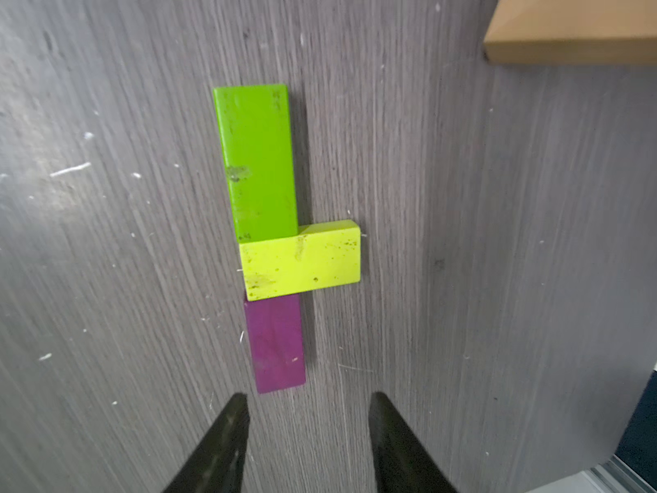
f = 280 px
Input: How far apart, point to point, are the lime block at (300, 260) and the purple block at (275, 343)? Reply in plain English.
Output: They're about 4.7 centimetres apart.
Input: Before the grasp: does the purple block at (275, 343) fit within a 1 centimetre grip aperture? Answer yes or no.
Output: no
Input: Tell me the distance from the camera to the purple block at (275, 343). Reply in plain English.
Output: Its depth is about 15.0 centimetres.
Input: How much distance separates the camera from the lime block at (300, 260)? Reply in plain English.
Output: Close to 13.6 centimetres.
